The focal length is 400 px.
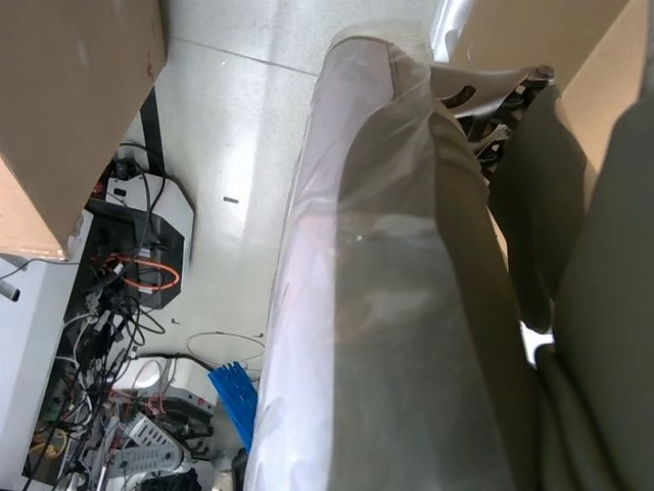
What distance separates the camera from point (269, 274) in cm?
132.8

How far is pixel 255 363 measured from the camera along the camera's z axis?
6.379 feet
